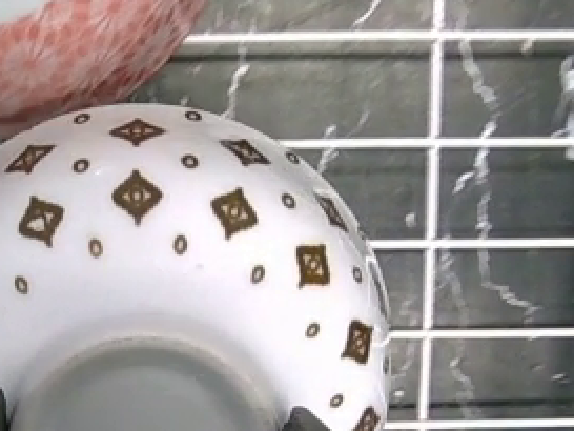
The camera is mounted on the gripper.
Between the surface at column 17, row 141 and the surface at column 59, row 335, the distance is 5 centimeters.
By my estimate, the surface at column 160, row 265 is 15 centimeters from the camera.
Measured point to point, the surface at column 408, row 118 and the surface at column 205, row 244 are 14 centimeters apart.
The vector from the surface at column 169, row 5 to the surface at column 570, row 59 has a length of 14 centimeters.
Seen from the camera, the surface at column 408, row 118 lies at a depth of 27 centimeters.
The picture puts the surface at column 169, row 5 at a depth of 18 centimeters.
In this image, the depth of the surface at column 570, row 59 is roughly 28 centimeters.
The surface at column 59, row 335 is at a depth of 14 centimeters.
